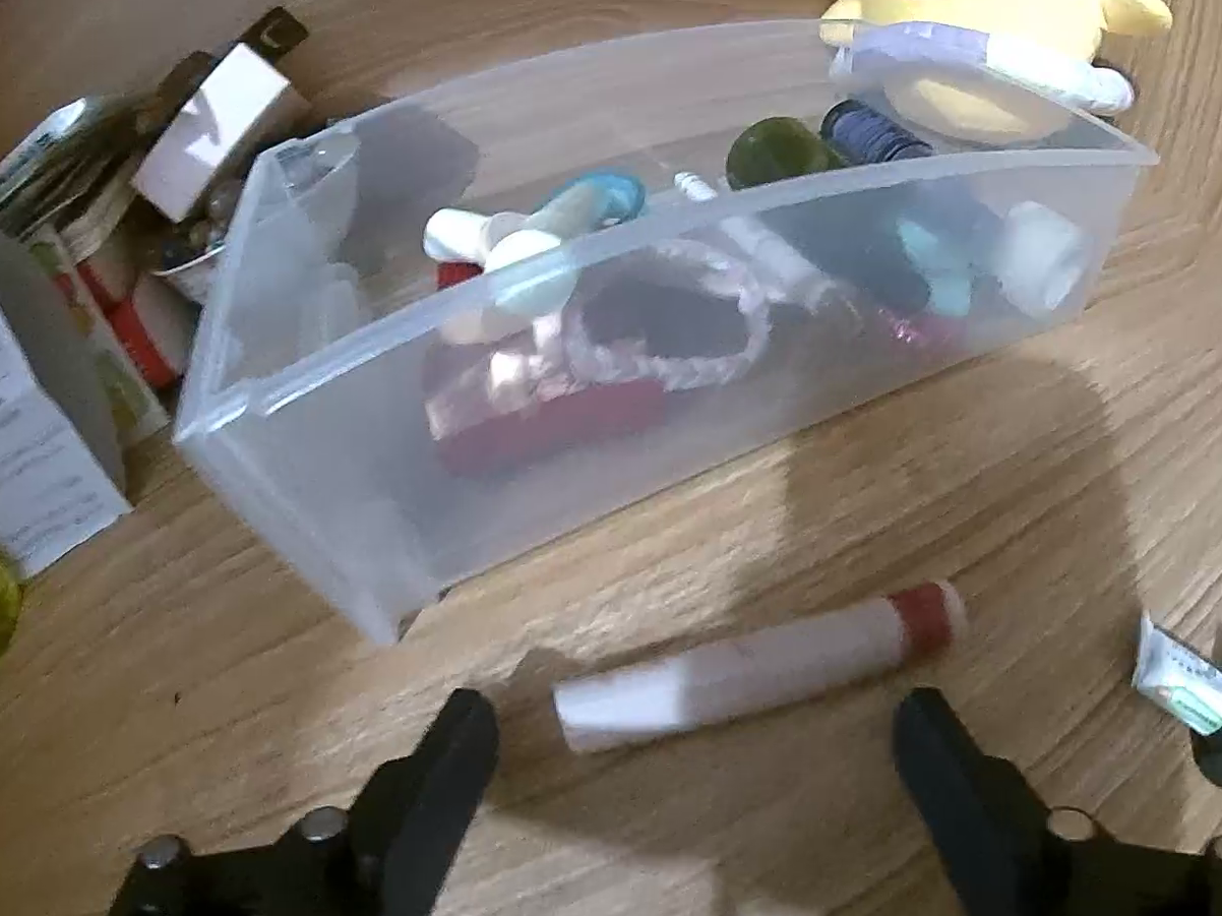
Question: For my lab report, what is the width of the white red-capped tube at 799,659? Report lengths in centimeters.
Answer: 1.5

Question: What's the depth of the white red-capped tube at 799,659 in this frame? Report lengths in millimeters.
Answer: 119

